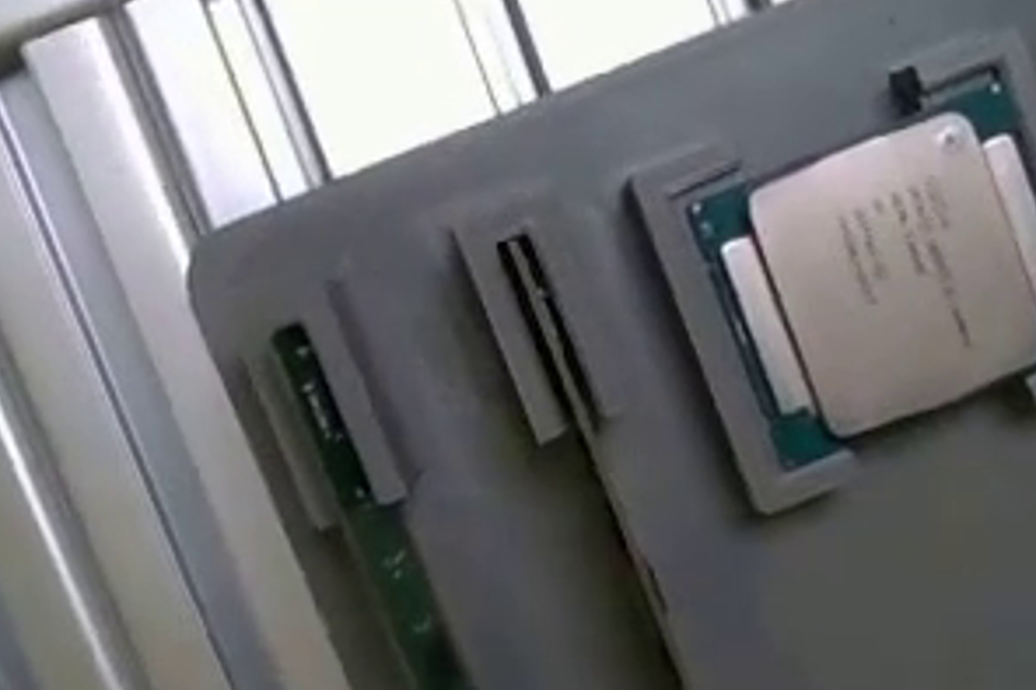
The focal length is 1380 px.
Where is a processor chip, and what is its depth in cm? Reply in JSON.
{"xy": [911, 302], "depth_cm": 21.6}
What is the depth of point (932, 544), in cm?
23.4
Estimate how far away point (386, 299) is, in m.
0.23
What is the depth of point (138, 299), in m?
0.24
